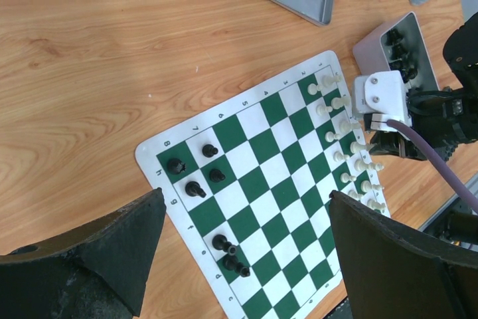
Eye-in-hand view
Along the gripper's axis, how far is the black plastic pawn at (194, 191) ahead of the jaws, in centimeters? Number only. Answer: 9.6
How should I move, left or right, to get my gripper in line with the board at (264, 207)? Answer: right
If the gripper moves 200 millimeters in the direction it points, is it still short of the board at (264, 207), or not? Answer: no
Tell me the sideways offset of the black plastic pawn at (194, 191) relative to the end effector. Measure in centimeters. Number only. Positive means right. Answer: -6.1
